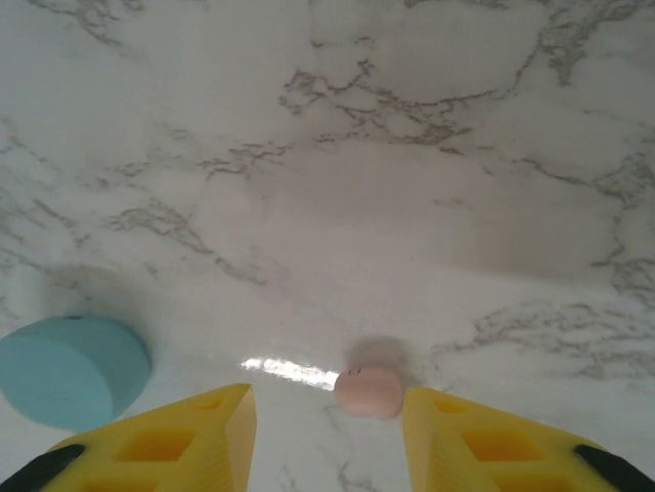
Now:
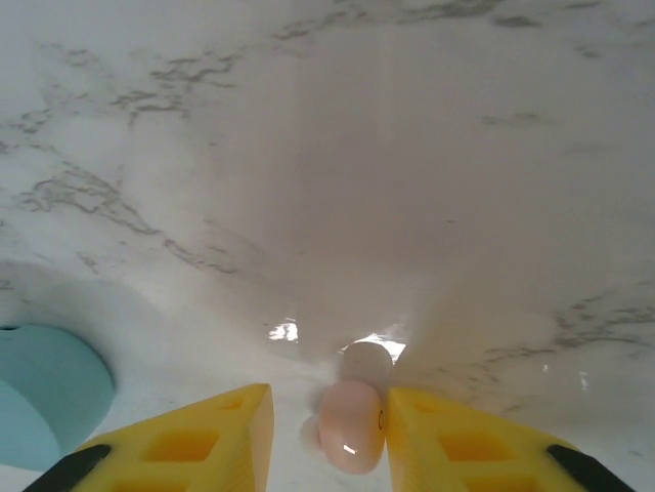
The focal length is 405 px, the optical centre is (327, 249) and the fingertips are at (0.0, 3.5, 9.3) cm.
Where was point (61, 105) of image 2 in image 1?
[159, 161]
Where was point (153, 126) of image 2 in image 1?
[223, 182]
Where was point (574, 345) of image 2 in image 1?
[485, 344]
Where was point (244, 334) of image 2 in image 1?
[265, 331]
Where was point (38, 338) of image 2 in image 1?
[95, 327]
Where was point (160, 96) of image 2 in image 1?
[232, 164]
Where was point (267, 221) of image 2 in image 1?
[294, 251]
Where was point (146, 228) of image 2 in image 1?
[204, 248]
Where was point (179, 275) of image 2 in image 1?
[222, 284]
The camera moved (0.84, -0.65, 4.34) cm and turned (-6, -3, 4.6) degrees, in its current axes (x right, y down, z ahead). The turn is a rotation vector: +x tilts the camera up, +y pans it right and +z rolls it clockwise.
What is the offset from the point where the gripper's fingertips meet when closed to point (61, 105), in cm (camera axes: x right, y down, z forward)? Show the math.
In image 1: (159, 161)
Lens distortion: small
Corrected for the turn = (159, 161) rotated by (6, 3, -4.6) degrees = (171, 131)
Parallax in x = 171 - 61 = 110 px
Pixels from centre = 171 - 327 = -156 px
Depth = (focal length · move right - pixels from centre · move ahead) / parallax = (405 · 0.84 - (-156) · 4.34) / 110 = (340.2 - (-677.04)) / 110 = 1017.24 / 110 = 9.2 cm
Right of the camera = (x - centre x) · depth / focal length = (61 - 327) · 9.2 / 405 = -6.0 cm
Down from the camera = (y - centre y) · depth / focal length = (105 - 249) · 9.2 / 405 = -3.3 cm
Offset = (right, down, depth) - fingertips = (-6.0, -3.3, 9.2) - (0.0, 3.5, 9.3) = (-6.0, -6.8, -0.1) cm
Is that point where the fingertips would close? no
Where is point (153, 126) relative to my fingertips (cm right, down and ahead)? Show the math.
In image 1: (223, 182)
Lens distortion: small
Corrected for the turn = (223, 182) rotated by (6, 3, -4.6) degrees = (237, 147)
Parallax in x = 237 - 153 = 84 px
Pixels from centre = 237 - 327 = -90 px
Depth = (focal length · move right - pixels from centre · move ahead) / parallax = (405 · 0.84 - (-90) · 4.34) / 84 = (340.2 - (-390.6)) / 84 = 730.8 / 84 = 8.7 cm
Right of the camera = (x - centre x) · depth / focal length = (153 - 327) · 8.7 / 405 = -3.7 cm
Down from the camera = (y - centre y) · depth / focal length = (126 - 249) · 8.7 / 405 = -2.6 cm
Offset = (right, down, depth) - fingertips = (-3.7, -2.6, 8.7) - (0.0, 3.5, 9.3) = (-3.7, -6.1, -0.6) cm
Is that point where the fingertips would close? no
